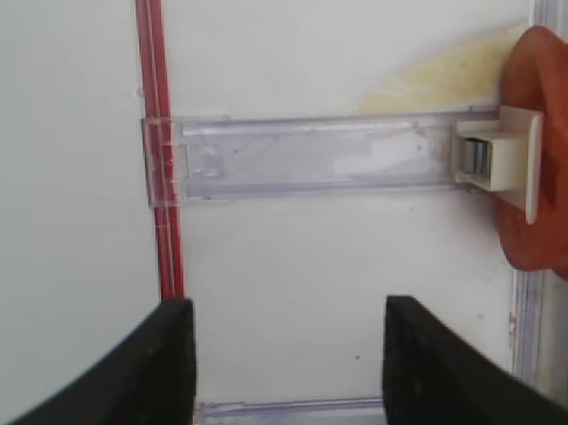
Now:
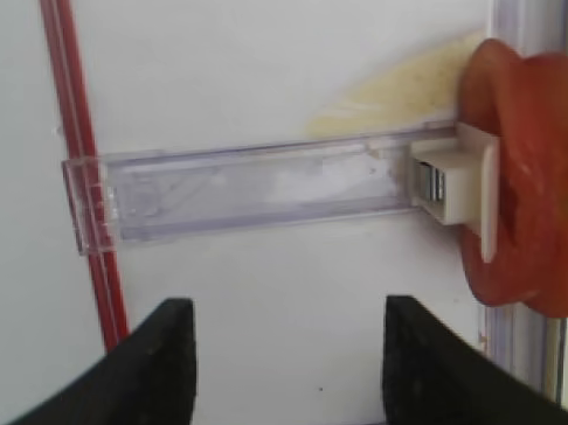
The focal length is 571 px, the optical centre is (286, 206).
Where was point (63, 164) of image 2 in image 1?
[142, 121]
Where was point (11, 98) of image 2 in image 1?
[101, 61]
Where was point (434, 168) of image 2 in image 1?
[480, 141]
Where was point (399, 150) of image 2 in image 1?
[444, 129]
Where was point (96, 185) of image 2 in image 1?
[168, 143]
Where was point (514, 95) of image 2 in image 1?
[559, 71]
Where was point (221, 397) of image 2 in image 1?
[262, 357]
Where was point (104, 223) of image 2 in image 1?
[172, 180]
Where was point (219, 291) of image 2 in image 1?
[269, 253]
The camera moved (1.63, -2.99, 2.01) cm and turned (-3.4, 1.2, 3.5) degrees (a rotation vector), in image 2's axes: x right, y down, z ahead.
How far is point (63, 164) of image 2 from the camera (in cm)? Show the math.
Match in image 1: (142, 121)
Lens distortion: small
Without the rotation = (142, 121) rotated by (3.4, -1.2, -3.5) degrees = (122, 95)
Parallax in y = 95 - 164 = -69 px
Pixels from centre = 95 - 206 = -111 px
Depth = (focal length * move down - pixels from centre * move ahead) / parallax = (571 * (-2.99) - (-111) * 2.01) / (-69) = (-1707.29 - (-223.11)) / (-69) = -1484.18 / (-69) = 21.5 cm
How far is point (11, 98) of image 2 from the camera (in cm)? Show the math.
Match in image 1: (101, 61)
Lens distortion: small
Without the rotation = (101, 61) rotated by (3.4, -1.2, -3.5) degrees = (75, 35)
Parallax in x = 75 - 11 = 64 px
Pixels from centre = 75 - 286 = -211 px
Depth = (focal length * move right - pixels from centre * move ahead) / parallax = (571 * 1.63 - (-211) * 2.01) / 64 = (930.73 - (-424.11)) / 64 = 1354.84 / 64 = 21.2 cm
